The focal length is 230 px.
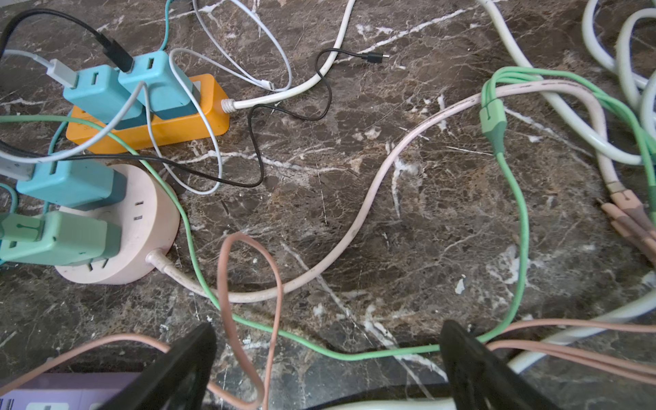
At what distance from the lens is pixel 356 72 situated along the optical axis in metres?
0.25

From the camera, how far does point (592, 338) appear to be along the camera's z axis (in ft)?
0.53

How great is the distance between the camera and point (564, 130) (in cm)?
20.7

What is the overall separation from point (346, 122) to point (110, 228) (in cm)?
22.3

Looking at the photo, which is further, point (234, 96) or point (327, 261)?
point (234, 96)

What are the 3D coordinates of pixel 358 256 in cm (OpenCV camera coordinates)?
(2.6, 4.3, 19.5)

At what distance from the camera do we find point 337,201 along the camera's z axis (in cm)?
21.1

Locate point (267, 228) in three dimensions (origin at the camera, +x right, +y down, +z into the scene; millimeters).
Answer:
(-56, 22, 211)

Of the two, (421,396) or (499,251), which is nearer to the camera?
(421,396)

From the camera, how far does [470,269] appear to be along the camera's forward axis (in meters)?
0.18

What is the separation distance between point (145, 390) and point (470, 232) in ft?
0.70

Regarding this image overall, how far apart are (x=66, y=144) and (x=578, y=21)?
583 millimetres

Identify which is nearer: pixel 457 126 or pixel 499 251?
pixel 499 251

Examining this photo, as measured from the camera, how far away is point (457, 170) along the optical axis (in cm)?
20.7

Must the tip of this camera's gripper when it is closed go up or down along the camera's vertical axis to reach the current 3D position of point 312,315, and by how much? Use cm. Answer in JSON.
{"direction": "down", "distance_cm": 3.5}

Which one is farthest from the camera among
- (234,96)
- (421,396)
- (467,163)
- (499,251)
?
(234,96)

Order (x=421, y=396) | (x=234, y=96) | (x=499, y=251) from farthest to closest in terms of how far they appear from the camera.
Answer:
(x=234, y=96)
(x=499, y=251)
(x=421, y=396)

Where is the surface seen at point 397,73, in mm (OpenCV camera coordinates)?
(75, -130, 246)

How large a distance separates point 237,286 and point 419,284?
152 millimetres

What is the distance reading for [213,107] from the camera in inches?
8.85

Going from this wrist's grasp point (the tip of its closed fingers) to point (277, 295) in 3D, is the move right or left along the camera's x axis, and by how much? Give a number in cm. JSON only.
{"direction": "left", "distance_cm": 3.9}

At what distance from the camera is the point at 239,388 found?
17.6 centimetres

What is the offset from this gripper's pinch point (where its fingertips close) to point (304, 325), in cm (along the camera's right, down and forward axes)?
(-1.8, 4.2, 9.0)

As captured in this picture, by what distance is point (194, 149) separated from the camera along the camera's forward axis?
24.6 centimetres

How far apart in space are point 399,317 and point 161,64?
264mm

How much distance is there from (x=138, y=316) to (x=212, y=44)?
0.30 metres

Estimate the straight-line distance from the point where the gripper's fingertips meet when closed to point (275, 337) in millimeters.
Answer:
99
